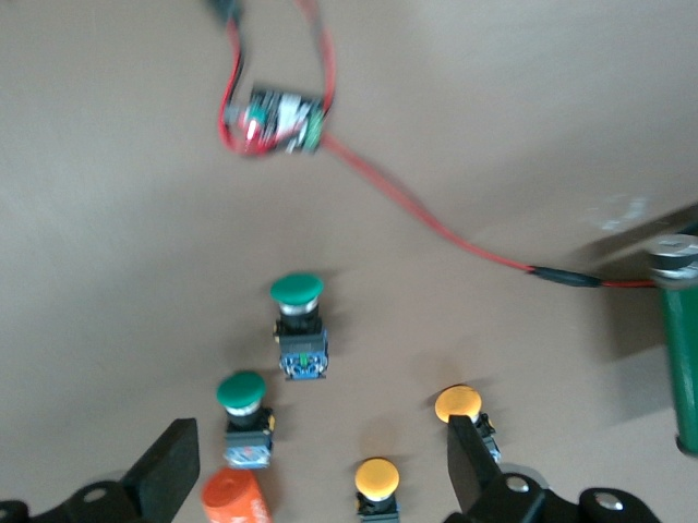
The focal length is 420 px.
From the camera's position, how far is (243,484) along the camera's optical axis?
14.40 inches

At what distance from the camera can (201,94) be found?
10.98 inches

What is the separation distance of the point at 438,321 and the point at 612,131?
18.9cm

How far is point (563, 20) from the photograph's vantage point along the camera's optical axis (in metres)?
0.275

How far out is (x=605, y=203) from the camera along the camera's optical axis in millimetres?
317

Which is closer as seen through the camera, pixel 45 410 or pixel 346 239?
pixel 346 239

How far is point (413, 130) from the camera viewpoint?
29.4cm

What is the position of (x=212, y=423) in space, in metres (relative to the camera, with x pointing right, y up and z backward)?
(-0.123, -0.138, -0.369)

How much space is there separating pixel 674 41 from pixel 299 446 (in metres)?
0.423

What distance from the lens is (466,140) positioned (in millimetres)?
298

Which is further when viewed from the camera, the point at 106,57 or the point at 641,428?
the point at 641,428

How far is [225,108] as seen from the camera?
0.911 feet

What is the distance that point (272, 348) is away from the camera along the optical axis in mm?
347

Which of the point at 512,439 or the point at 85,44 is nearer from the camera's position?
the point at 85,44

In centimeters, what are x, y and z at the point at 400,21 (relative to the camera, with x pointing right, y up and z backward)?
(3.1, 15.8, -27.0)

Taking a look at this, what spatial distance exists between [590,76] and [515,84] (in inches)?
2.06

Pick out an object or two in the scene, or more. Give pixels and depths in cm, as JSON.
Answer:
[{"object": "orange cylinder", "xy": [235, 498], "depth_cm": 35.5}]

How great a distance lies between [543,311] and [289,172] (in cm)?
23.1
